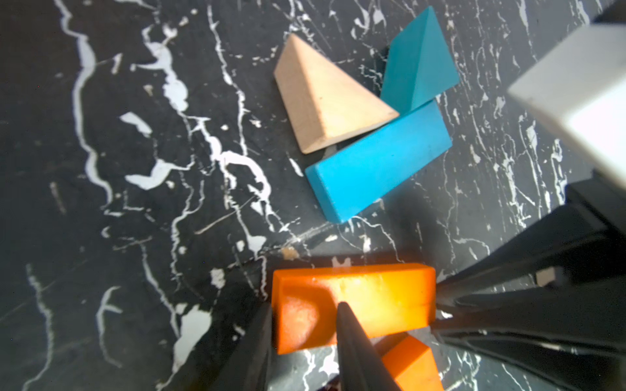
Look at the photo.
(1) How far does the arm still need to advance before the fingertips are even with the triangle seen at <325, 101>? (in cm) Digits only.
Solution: 3.0
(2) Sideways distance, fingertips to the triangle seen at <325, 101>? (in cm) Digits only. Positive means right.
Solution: +0.7
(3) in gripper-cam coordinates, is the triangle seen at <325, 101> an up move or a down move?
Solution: up
